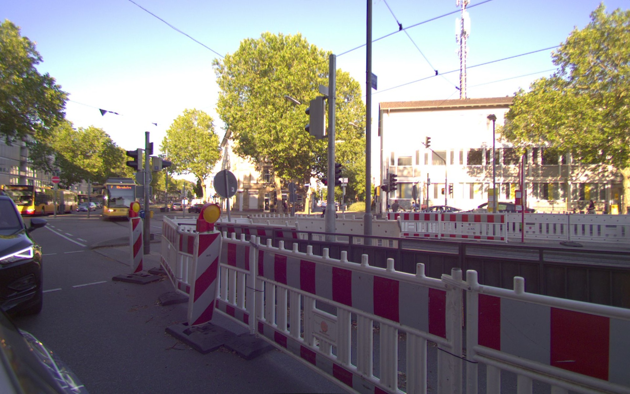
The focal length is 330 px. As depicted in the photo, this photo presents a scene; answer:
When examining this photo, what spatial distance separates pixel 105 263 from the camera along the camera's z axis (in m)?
7.51

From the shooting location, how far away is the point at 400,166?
124ft

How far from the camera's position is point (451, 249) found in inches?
415

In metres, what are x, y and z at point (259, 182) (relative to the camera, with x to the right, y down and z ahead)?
(-8.19, -2.08, 53.38)

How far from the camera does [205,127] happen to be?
62282mm

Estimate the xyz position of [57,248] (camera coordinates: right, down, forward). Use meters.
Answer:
(-7.97, 1.60, 10.32)

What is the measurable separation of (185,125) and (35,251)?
60814 mm

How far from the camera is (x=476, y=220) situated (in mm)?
11132

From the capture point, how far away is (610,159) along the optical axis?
2797 cm

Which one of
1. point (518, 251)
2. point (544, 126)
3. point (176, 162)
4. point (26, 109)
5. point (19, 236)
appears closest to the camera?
point (19, 236)

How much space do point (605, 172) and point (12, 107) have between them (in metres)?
58.6

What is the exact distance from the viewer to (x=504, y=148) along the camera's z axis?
35.9m

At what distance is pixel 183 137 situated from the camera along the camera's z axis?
5837 centimetres

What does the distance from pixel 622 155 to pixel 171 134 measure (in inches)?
2386

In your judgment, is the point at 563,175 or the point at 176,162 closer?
the point at 563,175

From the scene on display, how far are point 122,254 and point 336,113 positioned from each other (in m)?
7.23

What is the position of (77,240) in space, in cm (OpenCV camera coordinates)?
(-890, 165, 1253)

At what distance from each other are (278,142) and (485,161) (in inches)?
905

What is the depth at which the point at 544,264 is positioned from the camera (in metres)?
7.91

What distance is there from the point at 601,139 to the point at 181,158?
60.6 meters

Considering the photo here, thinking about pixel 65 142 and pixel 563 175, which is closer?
pixel 563 175

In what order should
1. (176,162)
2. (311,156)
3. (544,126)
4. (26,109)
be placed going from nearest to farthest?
(544,126)
(26,109)
(311,156)
(176,162)
